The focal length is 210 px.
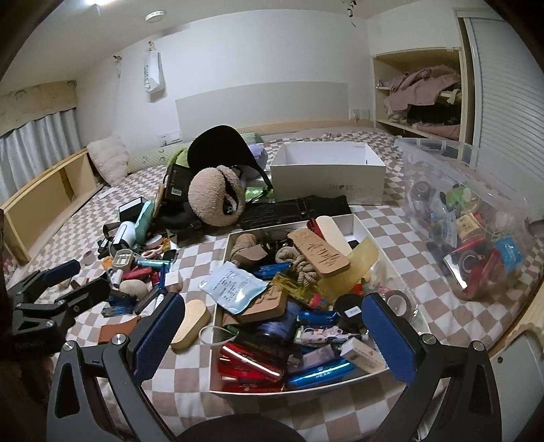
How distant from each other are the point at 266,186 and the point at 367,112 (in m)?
1.244

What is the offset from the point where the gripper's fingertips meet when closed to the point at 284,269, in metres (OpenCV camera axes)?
(0.014, 0.011, 0.154)

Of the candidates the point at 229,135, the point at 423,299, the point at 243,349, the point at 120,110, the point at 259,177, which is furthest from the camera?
the point at 120,110

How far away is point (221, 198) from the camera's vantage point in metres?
0.473

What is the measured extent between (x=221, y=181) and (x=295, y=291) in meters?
0.322

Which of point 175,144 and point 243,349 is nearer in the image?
point 243,349

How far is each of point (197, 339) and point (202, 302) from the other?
2.42 inches

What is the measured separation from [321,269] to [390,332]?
0.179 metres

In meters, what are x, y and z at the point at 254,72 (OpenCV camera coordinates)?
(-0.125, -1.019, 1.033)

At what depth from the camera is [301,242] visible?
344mm

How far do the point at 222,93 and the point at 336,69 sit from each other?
785mm

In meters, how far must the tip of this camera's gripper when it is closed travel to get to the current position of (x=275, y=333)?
0.130

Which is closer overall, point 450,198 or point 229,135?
point 450,198

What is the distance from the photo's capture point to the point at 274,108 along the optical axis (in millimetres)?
1199

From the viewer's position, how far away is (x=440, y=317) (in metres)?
0.227

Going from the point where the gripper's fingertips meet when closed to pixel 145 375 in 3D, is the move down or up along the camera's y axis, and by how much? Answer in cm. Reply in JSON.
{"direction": "down", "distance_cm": 2.0}

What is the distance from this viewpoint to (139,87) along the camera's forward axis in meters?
0.928

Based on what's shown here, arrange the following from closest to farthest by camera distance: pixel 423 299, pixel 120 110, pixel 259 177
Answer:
pixel 423 299 → pixel 259 177 → pixel 120 110

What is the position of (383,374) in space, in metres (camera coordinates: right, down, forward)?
(0.139, 0.178, 0.196)

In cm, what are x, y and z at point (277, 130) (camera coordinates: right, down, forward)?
(2.5, -69.3, 128.8)

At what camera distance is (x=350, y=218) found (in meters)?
0.423

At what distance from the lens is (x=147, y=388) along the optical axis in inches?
7.96

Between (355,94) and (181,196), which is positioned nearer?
(181,196)

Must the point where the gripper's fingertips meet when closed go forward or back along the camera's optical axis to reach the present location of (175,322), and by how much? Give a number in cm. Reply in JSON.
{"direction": "back", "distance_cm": 3.6}

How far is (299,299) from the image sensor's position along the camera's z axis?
25.8 cm

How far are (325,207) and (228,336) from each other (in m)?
0.360

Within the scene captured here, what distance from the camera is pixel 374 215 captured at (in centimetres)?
48.7
